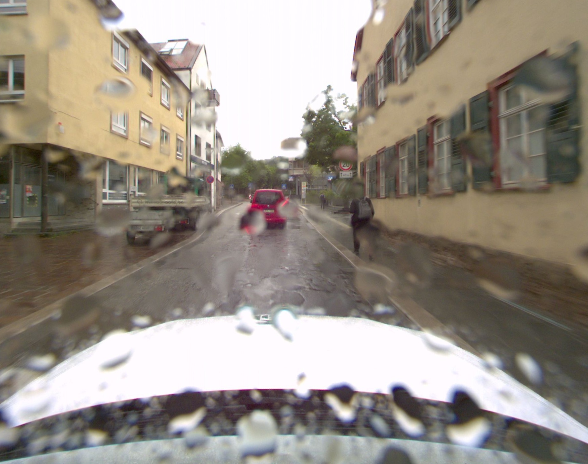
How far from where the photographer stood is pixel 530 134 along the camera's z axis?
15.4ft

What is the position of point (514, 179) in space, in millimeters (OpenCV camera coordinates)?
(3167, -788, 5002)

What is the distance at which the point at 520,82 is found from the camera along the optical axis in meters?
4.72

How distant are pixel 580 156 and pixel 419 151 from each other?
13.3 feet

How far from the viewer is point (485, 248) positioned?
216 inches

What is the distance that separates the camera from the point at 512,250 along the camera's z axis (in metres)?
4.94

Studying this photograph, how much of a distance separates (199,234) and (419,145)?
26.4ft

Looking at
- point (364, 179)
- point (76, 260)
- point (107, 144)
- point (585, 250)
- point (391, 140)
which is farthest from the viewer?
point (107, 144)

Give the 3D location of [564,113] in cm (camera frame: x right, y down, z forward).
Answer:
(304, -135, 387)

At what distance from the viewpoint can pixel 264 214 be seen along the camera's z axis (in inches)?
568

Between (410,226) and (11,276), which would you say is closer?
(11,276)

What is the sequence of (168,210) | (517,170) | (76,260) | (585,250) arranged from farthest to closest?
(168,210), (76,260), (517,170), (585,250)

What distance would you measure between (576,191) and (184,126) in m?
26.2

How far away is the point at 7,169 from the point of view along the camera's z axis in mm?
13382

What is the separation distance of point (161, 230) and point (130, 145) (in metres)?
9.57

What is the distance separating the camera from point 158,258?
355 inches

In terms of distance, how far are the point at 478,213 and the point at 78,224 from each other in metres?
13.8

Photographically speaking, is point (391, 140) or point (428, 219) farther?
point (391, 140)

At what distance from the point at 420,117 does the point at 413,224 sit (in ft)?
8.42

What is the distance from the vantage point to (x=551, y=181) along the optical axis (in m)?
4.11

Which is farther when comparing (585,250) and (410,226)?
(410,226)

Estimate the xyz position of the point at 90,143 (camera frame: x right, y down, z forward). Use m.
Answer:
(-8.97, -3.83, 13.10)

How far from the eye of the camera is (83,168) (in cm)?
1373
